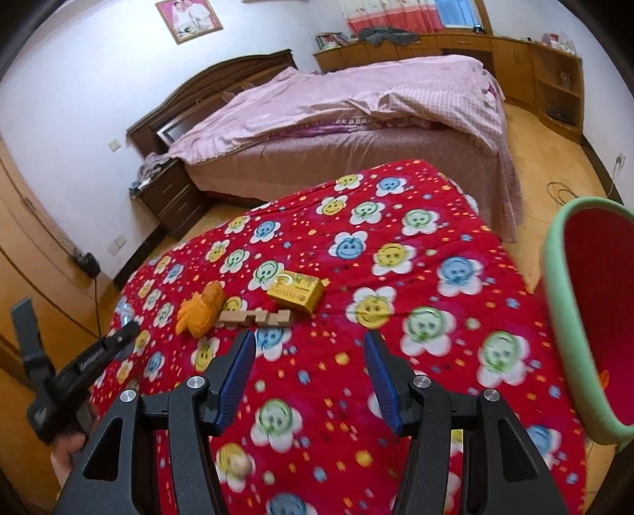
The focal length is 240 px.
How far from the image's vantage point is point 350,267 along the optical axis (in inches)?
8.34

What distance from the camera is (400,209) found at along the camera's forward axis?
23.5cm

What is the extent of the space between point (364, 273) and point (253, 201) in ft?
4.181

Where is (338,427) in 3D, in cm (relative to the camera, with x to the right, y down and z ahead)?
(1.7, 9.9, 13.3)

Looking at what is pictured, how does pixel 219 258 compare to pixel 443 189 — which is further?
pixel 219 258

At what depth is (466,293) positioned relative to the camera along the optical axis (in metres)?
0.153

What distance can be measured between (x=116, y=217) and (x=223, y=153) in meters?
1.143

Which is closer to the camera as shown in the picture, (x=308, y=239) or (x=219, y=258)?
(x=308, y=239)

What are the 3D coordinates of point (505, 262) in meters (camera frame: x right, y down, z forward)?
(0.155, -0.007, 0.152)

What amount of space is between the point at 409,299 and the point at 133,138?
216.4 centimetres

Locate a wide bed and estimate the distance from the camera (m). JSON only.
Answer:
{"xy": [357, 131], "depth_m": 0.679}

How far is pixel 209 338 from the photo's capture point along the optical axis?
0.219m

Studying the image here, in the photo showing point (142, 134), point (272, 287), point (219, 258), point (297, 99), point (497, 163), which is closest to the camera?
point (272, 287)

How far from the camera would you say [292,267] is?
9.37 inches

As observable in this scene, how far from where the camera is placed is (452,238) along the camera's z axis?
18.6cm

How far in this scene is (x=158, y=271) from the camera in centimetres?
35.3

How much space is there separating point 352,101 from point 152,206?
4.858 feet

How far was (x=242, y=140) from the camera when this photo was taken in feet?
3.394

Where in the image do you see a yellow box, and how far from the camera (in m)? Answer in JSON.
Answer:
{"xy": [295, 293], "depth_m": 0.194}
